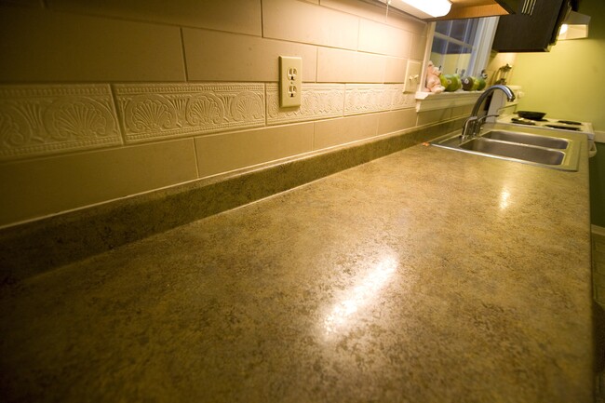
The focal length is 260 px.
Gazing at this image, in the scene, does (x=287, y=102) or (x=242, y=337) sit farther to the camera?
(x=287, y=102)

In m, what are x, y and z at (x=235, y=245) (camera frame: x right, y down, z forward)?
(-0.13, 0.08, 0.50)

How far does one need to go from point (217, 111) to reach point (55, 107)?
254 millimetres

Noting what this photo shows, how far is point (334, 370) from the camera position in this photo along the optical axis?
28 centimetres

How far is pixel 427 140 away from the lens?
4.51 feet

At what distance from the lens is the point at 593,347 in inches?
12.4

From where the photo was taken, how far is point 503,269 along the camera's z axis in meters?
0.44

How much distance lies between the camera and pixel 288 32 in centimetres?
61

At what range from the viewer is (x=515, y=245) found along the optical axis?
51 centimetres

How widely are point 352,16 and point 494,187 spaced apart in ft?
2.16

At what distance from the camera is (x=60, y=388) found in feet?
0.85

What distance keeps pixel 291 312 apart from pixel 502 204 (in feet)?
2.14

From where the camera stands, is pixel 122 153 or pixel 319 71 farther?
pixel 319 71

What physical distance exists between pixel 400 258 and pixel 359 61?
25.3 inches

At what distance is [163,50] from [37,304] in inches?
17.0

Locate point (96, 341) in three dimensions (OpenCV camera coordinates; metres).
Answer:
(-0.25, 0.17, 0.31)

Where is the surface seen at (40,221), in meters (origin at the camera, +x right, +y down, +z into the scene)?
(-0.40, 0.03, 0.39)

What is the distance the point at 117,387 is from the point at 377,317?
30 cm

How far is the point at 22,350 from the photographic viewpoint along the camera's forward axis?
0.97ft

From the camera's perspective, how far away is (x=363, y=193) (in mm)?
737

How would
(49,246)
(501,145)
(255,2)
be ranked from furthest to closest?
1. (501,145)
2. (255,2)
3. (49,246)

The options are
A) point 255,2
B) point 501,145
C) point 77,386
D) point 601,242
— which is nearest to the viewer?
point 77,386

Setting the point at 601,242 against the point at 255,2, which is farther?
the point at 601,242
